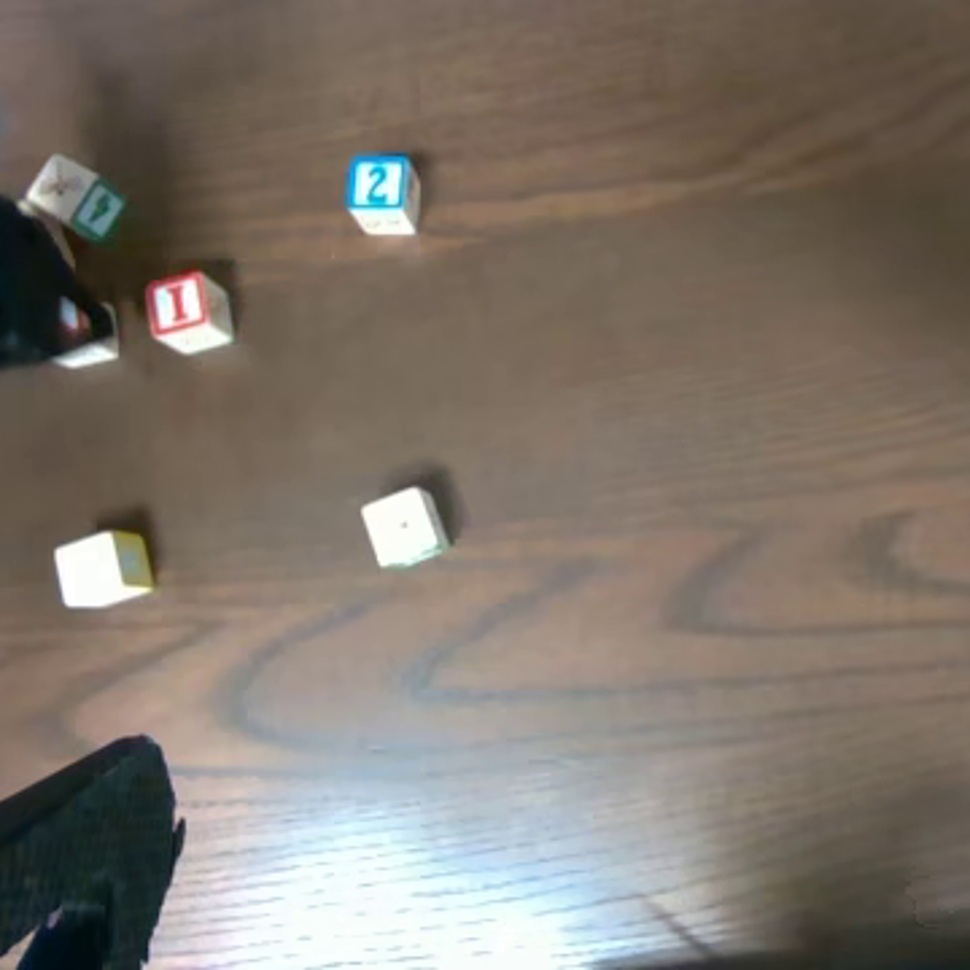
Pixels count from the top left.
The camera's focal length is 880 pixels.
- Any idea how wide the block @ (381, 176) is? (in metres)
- Maybe 0.036 m.
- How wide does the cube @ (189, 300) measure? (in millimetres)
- About 40 mm across.
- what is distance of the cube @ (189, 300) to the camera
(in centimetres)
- Approximately 44.7 cm.
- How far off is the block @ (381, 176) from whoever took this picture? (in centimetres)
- The depth is 45.0 cm.
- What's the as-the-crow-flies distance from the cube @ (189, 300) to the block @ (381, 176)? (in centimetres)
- The distance is about 11.7 cm.
